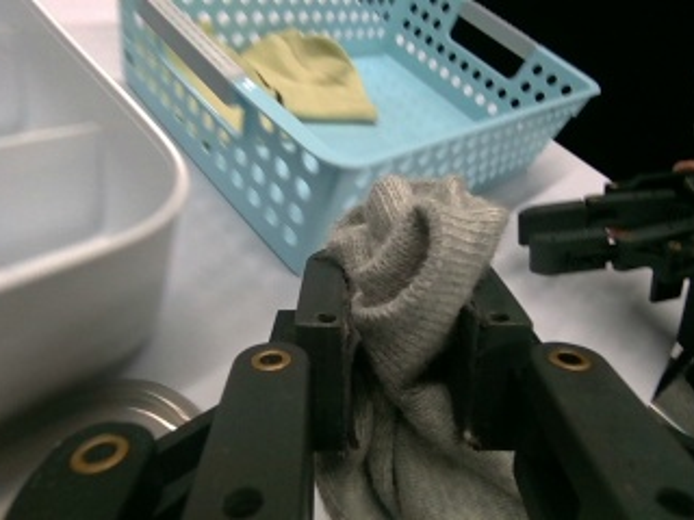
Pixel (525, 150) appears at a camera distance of 35.8 cm.
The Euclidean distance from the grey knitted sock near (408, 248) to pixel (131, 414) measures 13.8 cm.
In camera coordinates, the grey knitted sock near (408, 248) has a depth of 8.3 cm.
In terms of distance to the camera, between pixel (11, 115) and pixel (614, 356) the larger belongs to pixel (614, 356).
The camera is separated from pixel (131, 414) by 17.0 cm.
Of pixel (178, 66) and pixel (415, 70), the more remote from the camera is pixel (415, 70).
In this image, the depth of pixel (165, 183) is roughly 16.4 cm.
